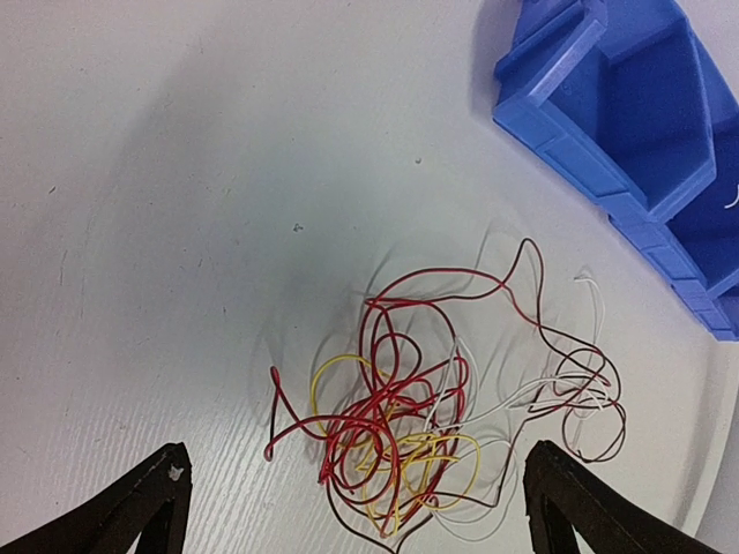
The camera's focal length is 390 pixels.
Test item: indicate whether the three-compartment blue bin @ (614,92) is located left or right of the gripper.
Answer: Right.
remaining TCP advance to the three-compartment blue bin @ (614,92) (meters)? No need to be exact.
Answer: 0.30 m.
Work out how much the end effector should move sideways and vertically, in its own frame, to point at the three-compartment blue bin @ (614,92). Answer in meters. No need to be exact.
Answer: Right 0.26 m and up 0.12 m.
